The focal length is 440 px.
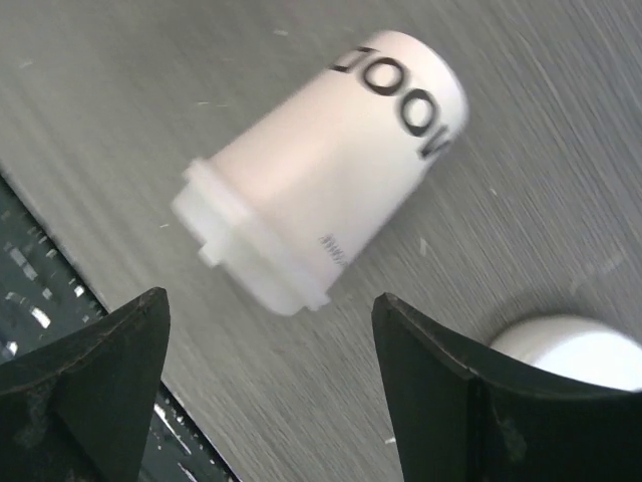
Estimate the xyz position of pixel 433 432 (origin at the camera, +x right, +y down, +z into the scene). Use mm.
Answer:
(24, 41, 94)

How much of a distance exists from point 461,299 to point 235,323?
0.136 meters

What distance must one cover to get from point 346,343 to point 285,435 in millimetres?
71

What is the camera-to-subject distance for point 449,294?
26.6 centimetres

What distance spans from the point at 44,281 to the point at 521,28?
0.306 meters

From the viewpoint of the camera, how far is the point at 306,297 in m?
0.174

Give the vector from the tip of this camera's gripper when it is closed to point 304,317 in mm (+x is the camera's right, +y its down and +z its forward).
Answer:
(7, 26, 111)

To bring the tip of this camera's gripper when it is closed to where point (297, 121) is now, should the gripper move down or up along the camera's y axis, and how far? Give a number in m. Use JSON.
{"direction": "up", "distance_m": 0.067}

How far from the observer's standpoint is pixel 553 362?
0.766ft

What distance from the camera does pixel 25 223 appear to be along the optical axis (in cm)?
23.5

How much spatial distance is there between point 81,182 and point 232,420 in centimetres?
16.9

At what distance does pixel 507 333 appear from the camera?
267 mm

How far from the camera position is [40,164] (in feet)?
0.759

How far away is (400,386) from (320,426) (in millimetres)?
173

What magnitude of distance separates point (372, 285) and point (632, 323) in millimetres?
161

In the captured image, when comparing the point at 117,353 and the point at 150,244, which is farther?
the point at 150,244

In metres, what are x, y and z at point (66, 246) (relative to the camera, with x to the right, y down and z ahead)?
(-0.149, 0.003, 0.240)

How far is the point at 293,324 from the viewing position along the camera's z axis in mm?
260

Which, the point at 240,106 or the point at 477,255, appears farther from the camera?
the point at 477,255

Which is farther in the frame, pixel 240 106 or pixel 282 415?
pixel 282 415

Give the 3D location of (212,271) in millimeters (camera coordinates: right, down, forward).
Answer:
(-64, 18, 250)

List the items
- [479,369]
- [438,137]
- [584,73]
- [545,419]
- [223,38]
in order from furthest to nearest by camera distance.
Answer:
[584,73] → [223,38] → [438,137] → [479,369] → [545,419]

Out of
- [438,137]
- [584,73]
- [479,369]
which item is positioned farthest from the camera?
[584,73]

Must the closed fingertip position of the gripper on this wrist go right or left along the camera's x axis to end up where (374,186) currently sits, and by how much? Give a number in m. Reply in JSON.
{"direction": "right", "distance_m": 0.039}

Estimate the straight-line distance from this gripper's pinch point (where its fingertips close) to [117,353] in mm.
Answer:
60

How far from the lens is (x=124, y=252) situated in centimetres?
24.3

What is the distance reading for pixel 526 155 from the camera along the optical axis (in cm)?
25.8
